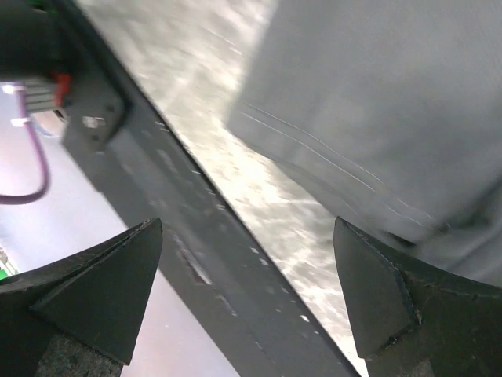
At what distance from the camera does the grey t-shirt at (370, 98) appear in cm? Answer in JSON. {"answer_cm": 15.5}
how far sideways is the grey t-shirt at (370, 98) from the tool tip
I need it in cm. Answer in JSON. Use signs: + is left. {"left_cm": -6.2}
